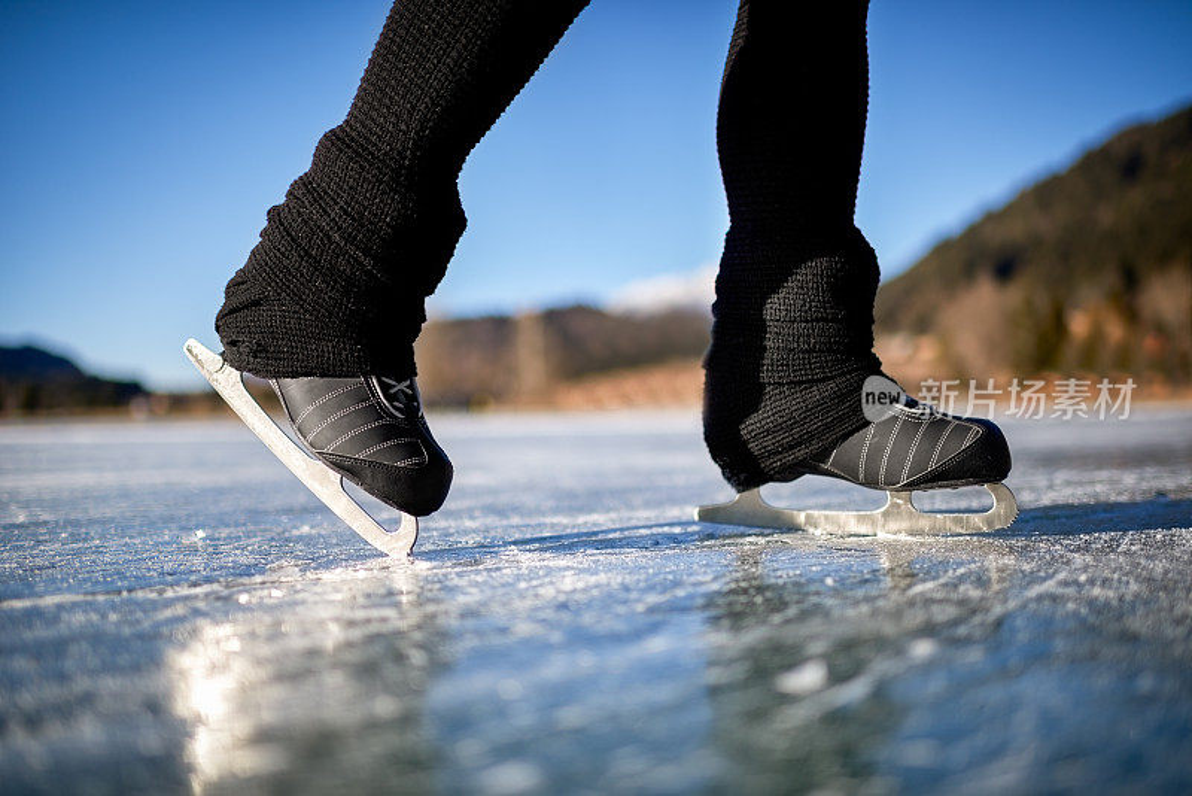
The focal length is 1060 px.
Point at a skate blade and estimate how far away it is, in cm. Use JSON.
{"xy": [866, 522], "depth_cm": 92.2}
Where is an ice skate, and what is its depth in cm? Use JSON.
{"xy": [896, 471], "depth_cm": 90.8}
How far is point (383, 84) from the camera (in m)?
0.772
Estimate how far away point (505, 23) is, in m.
0.754
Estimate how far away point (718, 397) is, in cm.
97.1
